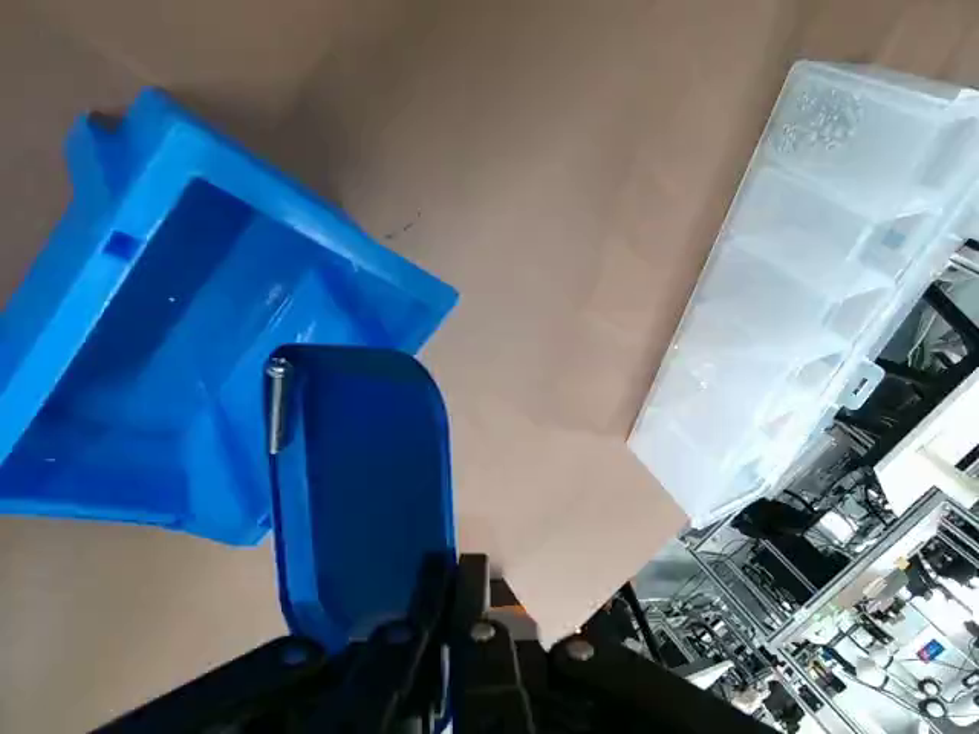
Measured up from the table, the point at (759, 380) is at 8.1 centimeters.
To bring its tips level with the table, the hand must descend 17.2 centimeters.
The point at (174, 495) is 3.8 centimeters above the table.
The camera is 23.9 centimeters above the table.
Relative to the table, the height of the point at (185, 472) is 2.6 centimeters.
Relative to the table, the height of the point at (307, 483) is 13.5 centimeters.
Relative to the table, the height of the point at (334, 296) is 2.9 centimeters.
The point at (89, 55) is 0.0 centimeters above the table.
